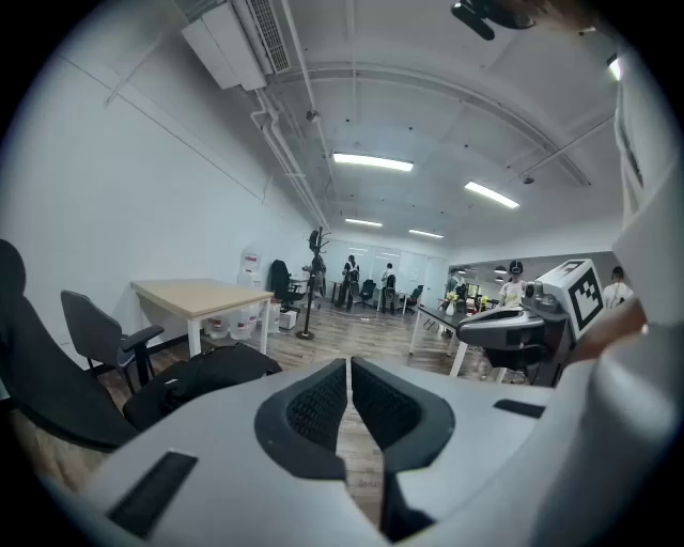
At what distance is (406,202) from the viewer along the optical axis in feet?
16.316

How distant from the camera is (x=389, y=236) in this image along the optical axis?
5851mm

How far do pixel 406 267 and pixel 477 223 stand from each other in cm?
325.6

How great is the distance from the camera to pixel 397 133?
2.237 meters

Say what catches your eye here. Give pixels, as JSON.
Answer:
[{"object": "bag", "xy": [204, 375]}]

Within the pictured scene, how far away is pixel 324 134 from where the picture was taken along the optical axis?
2.489 m

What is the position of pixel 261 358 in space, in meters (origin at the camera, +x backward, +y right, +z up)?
(-0.502, -0.298, -0.295)

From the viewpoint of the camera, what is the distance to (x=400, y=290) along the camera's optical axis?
5689 millimetres

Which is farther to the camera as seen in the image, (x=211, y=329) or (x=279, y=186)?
(x=279, y=186)

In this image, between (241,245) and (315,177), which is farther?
(315,177)

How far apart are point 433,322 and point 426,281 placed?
186.9 centimetres

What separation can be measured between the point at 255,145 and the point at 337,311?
4153mm

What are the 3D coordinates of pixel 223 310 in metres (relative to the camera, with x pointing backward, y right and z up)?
(-0.982, -0.863, -0.247)

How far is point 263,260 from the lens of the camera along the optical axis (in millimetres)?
3064

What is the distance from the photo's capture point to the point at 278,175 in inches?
115.59

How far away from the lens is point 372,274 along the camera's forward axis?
5.787 metres

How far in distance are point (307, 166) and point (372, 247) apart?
348.0cm

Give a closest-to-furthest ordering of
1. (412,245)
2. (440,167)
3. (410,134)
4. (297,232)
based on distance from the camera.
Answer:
(410,134), (440,167), (297,232), (412,245)
